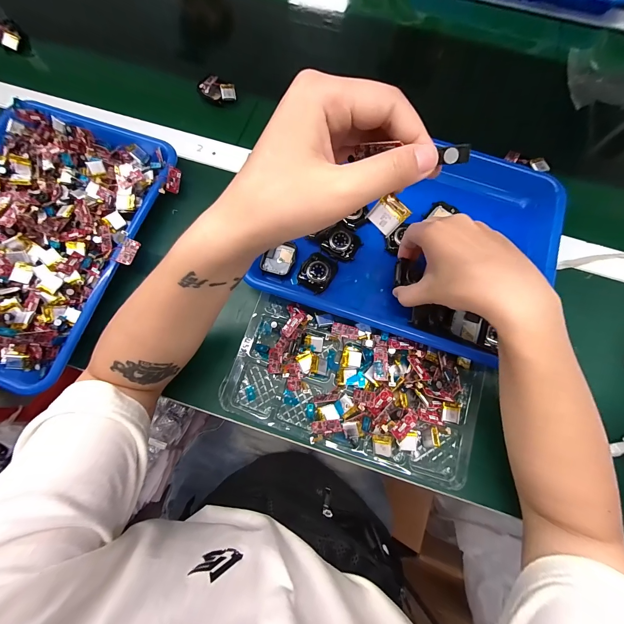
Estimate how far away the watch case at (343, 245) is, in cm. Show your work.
Endpoints: (325, 234), (356, 252)
Actual span ≈ 4.1 cm
Apparent span = √((356 − 325)² + (252 − 234)²) = 36 px
Focal length ≈ 290 px
Depth = focal length × actual span ÷ apparent span = 290 × 4.1 ÷ 36 = 33.0 cm
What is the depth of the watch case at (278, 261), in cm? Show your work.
Endpoints: (261, 259), (295, 259)
Actual span ≈ 3.9 cm
Apparent span = 295 − 261 = 34 px
Depth = focal length × actual span ÷ apparent span = 290 × 3.9 ÷ 34 = 33.3 cm
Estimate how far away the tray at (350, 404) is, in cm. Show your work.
Endpoints: (236, 354), (474, 432)
Actual span ≈ 26.8 cm
Apparent span = √((474 − 236)² + (432 − 354)²) = 250 px
Depth = focal length × actual span ÷ apparent span = 290 × 26.8 ÷ 250 = 31.1 cm
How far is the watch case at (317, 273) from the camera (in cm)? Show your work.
Endpoints: (327, 256), (307, 288)
Actual span ≈ 4.2 cm
Apparent span = √((327 − 307)² + (288 − 256)²) = 38 px
Depth = focal length × actual span ÷ apparent span = 290 × 4.2 ÷ 38 = 32.1 cm
